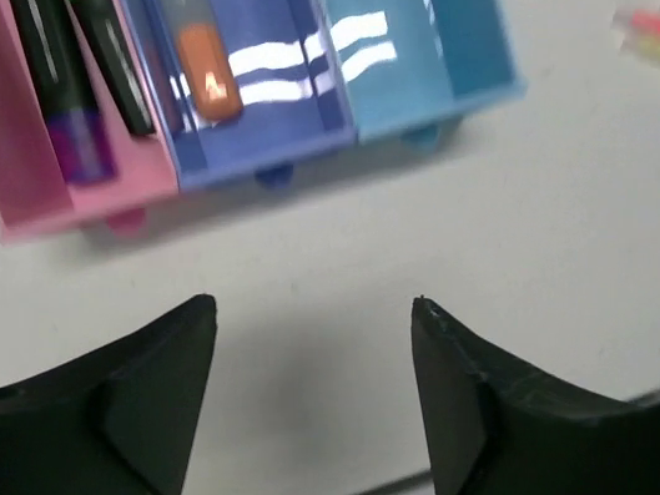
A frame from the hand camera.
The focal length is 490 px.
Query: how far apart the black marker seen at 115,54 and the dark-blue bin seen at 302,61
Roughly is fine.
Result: ~93 mm
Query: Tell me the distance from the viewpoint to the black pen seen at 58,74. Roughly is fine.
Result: ~237 mm
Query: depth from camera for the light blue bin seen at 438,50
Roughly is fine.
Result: ~268 mm
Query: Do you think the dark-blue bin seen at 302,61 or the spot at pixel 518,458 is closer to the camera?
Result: The spot at pixel 518,458
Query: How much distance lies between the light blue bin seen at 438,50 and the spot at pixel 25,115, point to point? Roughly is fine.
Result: ~216 mm
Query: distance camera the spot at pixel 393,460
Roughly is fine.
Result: ~294 mm
